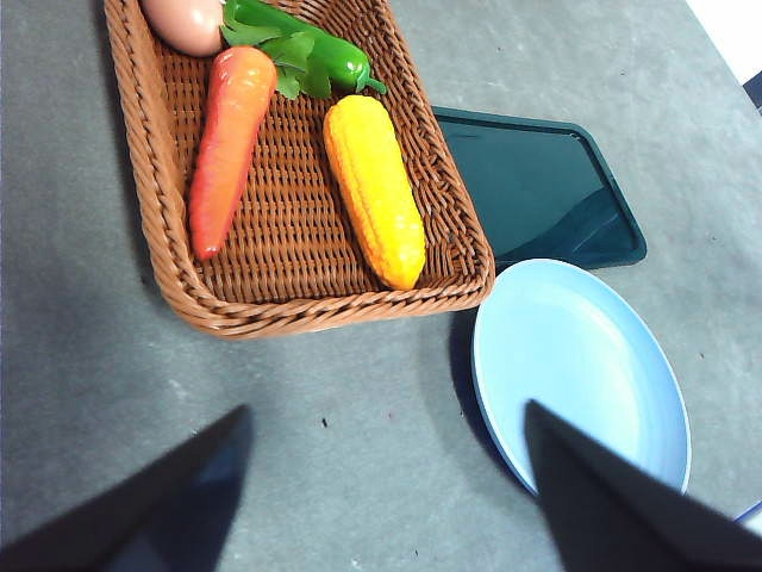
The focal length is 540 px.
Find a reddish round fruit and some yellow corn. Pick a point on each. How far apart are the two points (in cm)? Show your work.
Reddish round fruit: pixel (185, 18), depth ≈ 33.7 cm
Yellow corn: pixel (375, 190), depth ≈ 33.2 cm
Gap across the image ≈ 15.9 cm
Depth gap = 33.7 - 33.2 = 0.5 cm
Distance = sqrt(gap across the image^2 + depth gap^2) = sqrt(15.9^2 + 0.5^2) = 15.9 cm
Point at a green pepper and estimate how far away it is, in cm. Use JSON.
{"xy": [304, 49], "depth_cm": 36.9}
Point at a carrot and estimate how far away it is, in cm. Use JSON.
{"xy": [228, 136], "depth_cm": 31.1}
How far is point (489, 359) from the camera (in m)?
0.38
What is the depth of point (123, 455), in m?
0.25
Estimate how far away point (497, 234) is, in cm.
44.9
